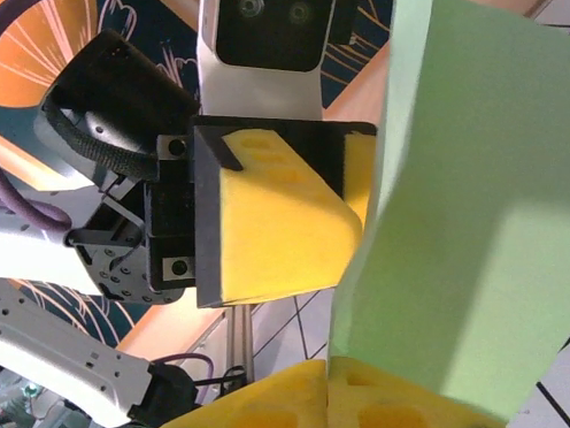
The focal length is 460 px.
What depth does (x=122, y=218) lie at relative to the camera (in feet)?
0.955

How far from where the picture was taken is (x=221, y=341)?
787mm

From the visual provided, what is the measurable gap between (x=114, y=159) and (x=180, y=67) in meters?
0.495

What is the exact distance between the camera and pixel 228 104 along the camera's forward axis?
0.580 ft

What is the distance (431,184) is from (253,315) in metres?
0.677

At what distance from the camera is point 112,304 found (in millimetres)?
821

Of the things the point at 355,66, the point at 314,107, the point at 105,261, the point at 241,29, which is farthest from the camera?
the point at 355,66

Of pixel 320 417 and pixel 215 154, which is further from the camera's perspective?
pixel 215 154

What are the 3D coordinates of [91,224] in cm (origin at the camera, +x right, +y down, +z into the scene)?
(-12.3, 0.7, 29.6)

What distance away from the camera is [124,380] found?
0.480m

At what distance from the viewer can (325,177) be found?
0.177 metres

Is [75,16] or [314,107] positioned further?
[75,16]

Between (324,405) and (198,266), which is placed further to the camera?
(198,266)

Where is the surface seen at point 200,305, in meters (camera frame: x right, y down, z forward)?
(-0.026, 0.028, 0.142)

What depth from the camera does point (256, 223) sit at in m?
0.111

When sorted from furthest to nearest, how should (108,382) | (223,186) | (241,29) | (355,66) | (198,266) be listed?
(355,66) → (108,382) → (241,29) → (198,266) → (223,186)

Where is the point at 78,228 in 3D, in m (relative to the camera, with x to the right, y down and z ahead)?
(-0.129, 0.009, 0.293)

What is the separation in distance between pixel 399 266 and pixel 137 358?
469mm

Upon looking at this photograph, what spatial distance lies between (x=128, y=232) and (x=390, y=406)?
0.793 ft

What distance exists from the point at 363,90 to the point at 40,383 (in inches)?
22.41

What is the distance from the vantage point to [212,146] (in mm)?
128

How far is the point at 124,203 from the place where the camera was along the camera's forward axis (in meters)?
0.255

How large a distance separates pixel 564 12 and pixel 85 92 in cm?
59.3
